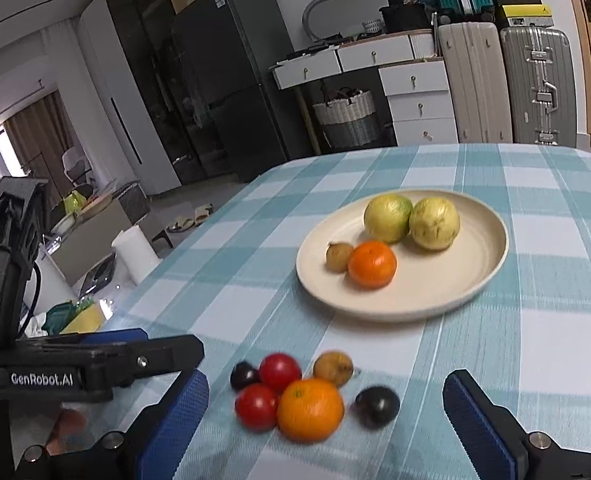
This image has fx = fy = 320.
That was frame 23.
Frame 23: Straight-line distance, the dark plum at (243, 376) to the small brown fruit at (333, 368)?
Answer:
67 mm
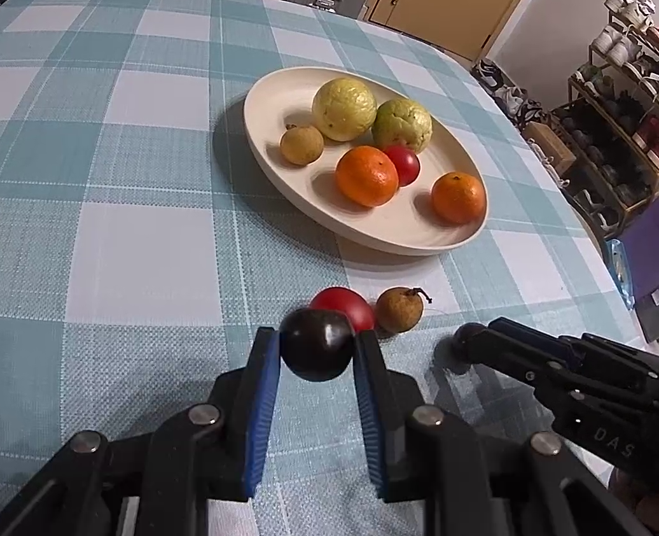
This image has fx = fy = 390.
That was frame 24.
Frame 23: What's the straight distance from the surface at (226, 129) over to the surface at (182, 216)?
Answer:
762 mm
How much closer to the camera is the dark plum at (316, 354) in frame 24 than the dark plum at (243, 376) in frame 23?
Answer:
86 mm
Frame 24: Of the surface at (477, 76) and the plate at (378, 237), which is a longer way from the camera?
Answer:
the surface at (477, 76)
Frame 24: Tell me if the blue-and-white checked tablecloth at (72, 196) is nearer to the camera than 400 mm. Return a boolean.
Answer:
true
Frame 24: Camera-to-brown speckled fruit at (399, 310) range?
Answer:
233 mm
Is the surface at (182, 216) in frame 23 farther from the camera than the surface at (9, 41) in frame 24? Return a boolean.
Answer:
true
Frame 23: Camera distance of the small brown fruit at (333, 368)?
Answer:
202 mm
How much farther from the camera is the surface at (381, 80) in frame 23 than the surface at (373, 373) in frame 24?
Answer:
1551 mm
